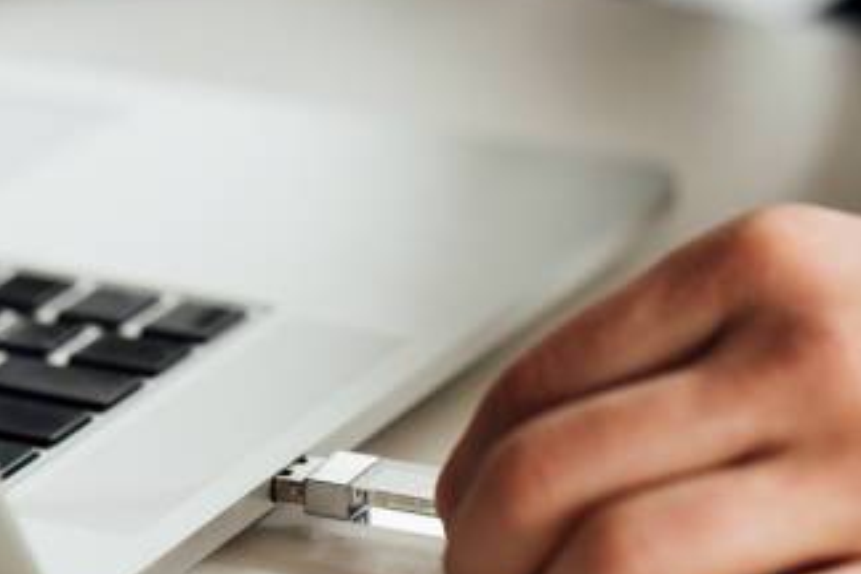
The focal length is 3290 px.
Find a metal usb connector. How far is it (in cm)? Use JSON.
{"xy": [362, 492], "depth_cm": 65.2}
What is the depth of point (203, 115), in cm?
89.2
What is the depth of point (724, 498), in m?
0.580
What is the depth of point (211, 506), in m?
0.645
